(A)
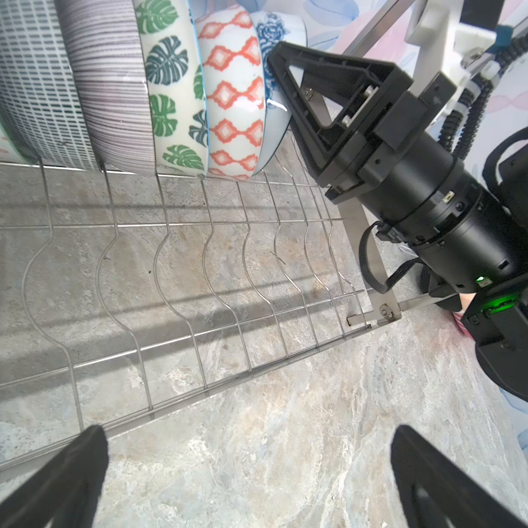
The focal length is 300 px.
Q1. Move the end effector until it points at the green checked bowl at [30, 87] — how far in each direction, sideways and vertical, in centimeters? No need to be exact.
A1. Left 10 cm, up 10 cm

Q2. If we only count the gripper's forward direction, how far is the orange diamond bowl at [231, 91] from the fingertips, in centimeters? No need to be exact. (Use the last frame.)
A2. 16 cm

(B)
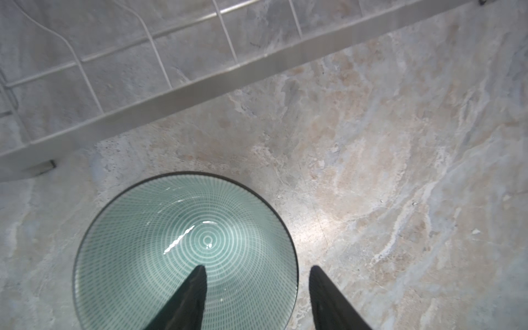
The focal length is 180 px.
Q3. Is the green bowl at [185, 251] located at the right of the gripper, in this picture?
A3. No

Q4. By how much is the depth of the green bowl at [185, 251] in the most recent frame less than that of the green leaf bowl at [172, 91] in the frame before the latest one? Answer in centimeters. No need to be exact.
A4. 3 cm

